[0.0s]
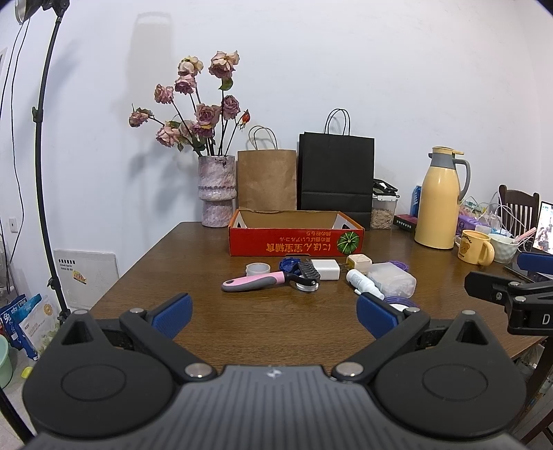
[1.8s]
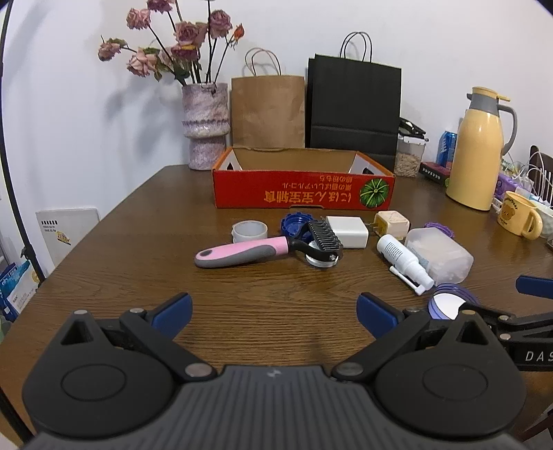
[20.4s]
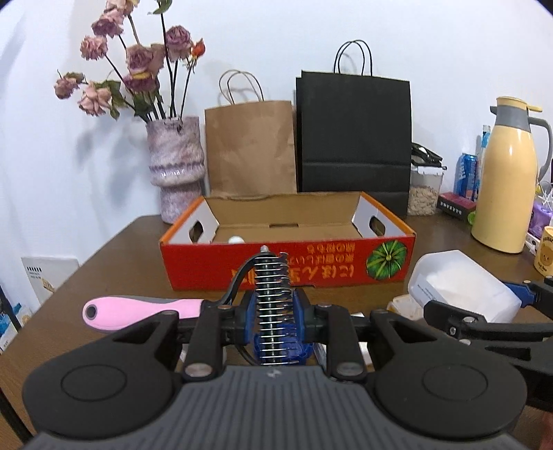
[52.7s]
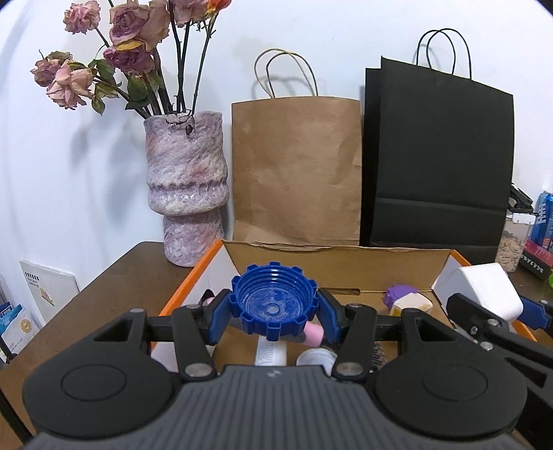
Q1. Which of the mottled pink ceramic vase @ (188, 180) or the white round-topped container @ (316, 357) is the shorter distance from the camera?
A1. the white round-topped container

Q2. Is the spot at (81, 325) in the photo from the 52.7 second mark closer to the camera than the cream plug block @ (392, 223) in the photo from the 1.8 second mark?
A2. yes

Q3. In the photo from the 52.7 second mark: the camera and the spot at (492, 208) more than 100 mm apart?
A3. yes

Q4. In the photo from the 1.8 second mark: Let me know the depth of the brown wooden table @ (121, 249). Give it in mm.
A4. approx. 325 mm

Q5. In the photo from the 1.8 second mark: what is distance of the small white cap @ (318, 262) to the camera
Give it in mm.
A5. approx. 300 mm

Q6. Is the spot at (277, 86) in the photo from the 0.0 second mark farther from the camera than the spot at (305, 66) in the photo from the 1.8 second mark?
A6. yes

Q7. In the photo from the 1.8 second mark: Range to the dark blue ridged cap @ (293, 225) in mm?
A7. approx. 351 mm

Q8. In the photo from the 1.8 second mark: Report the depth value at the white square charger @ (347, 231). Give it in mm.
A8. approx. 326 mm

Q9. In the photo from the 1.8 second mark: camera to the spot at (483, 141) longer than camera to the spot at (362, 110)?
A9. no

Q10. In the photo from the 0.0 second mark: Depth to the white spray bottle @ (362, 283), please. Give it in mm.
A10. approx. 432 mm

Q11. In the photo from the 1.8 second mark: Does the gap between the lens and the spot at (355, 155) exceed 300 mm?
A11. yes

